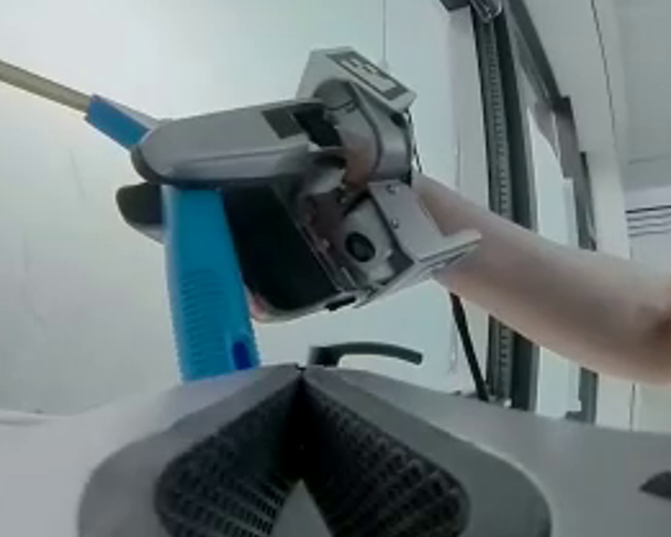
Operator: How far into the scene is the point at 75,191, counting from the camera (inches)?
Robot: 8.8 inches
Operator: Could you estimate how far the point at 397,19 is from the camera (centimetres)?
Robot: 55.1 centimetres
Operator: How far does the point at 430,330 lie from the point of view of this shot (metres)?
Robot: 0.600 metres
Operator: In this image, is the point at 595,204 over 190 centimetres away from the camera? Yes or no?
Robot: yes
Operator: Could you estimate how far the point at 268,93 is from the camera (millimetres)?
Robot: 358 millimetres
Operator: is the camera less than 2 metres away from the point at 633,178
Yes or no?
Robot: no
